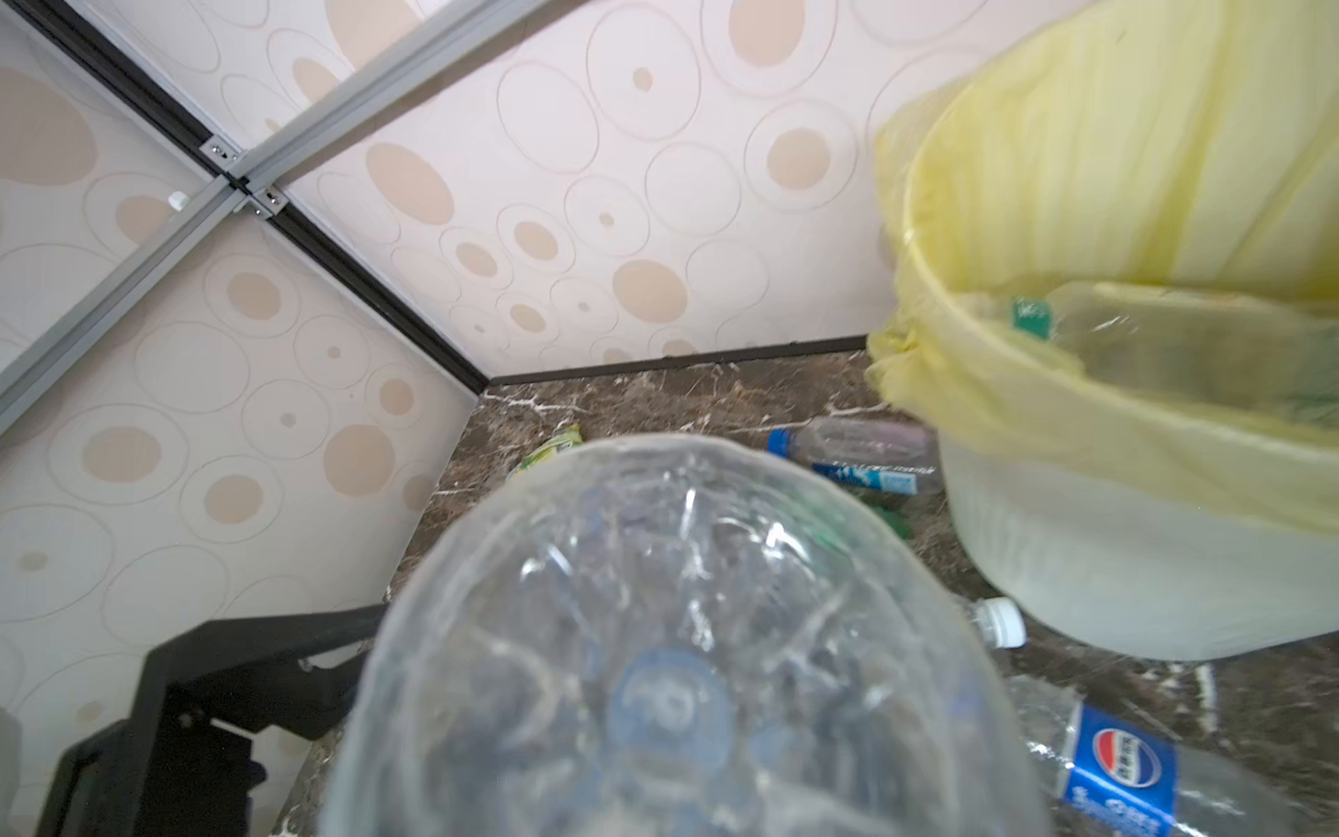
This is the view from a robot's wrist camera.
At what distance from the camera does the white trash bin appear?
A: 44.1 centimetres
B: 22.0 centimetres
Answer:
B
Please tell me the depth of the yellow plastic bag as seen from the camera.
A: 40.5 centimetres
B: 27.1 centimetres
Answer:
B
